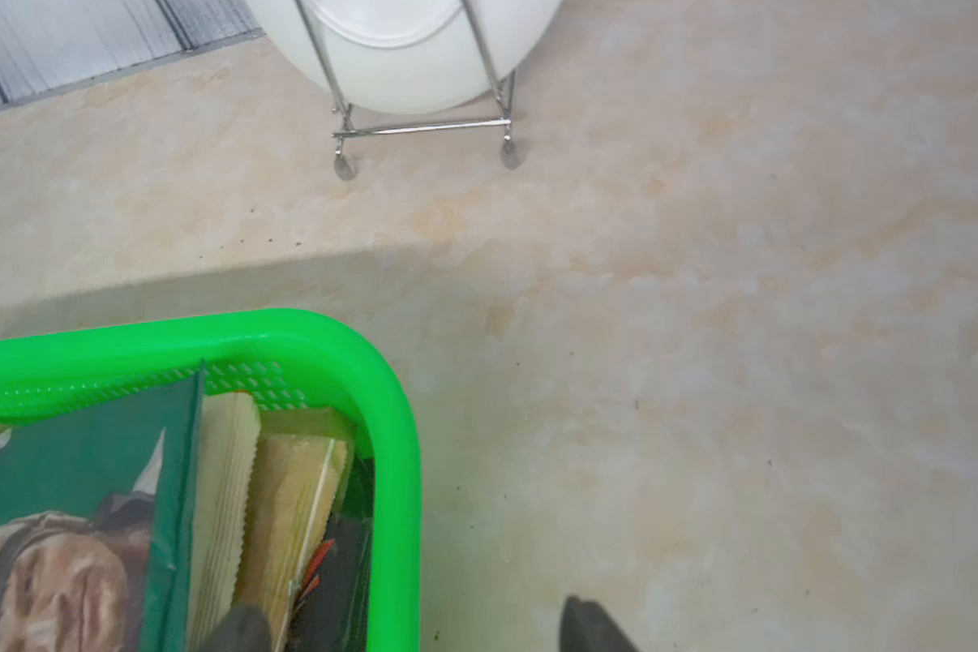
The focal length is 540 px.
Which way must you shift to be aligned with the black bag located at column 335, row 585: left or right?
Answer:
left
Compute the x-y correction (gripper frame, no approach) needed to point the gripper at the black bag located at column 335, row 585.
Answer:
3.1 centimeters left; 8.8 centimeters down
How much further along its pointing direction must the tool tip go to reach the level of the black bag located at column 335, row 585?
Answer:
around 7.4 centimeters
